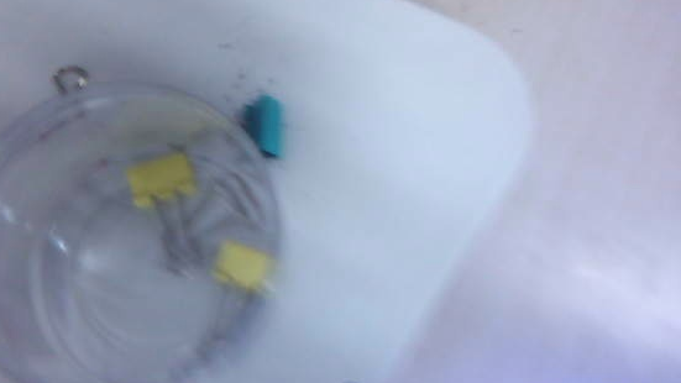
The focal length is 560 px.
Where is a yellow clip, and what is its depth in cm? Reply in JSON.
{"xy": [163, 177], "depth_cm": 23.3}
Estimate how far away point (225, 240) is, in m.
0.233
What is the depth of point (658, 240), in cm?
29.5
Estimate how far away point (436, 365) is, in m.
0.274
